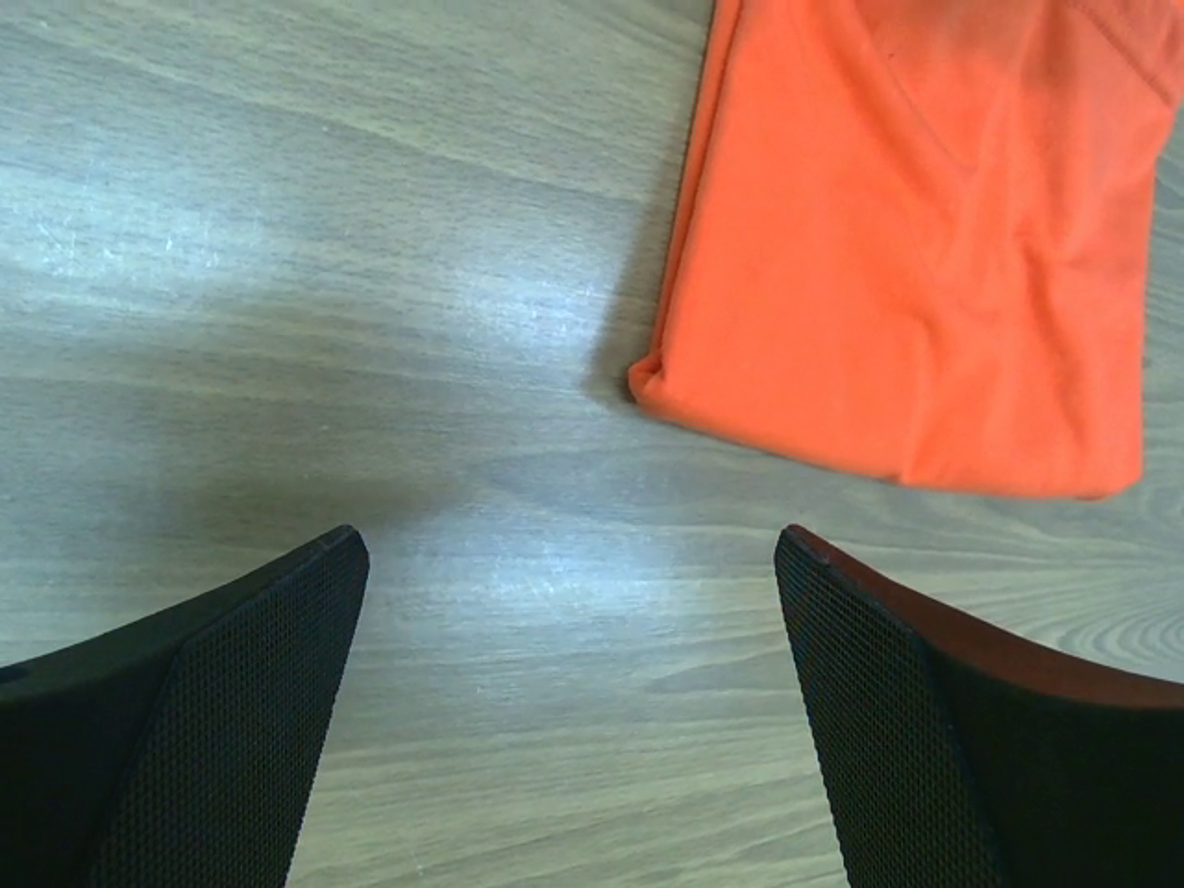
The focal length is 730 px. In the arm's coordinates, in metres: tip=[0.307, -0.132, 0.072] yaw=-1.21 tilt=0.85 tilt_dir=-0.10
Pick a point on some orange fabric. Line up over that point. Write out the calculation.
Orange fabric: pixel (901, 287)
Going straight down, the gripper lands at: (481, 495)
Offset right in the image ~ 0.144 m
Offset up in the image ~ 0.060 m
Image right, in the arm's axes = (cos(yaw), sin(yaw)) = (cos(-1.21), sin(-1.21)) = (0.353, -0.936)
Image up, in the arm's axes = (-sin(yaw), cos(yaw)) = (0.936, 0.353)
Move = offset right * image right + offset up * image up = 0.144 * (0.353, -0.936) + 0.060 * (0.936, 0.353) = (0.107, -0.114) m
Target = tip + move = (0.307, -0.132) + (0.107, -0.114) = (0.414, -0.246) m
Length of the move = sqrt(0.107**2 + (-0.114)**2) = 0.156 m
Lined up to begin with (within 0.02 m)? 0.156 >= 0.02, so no
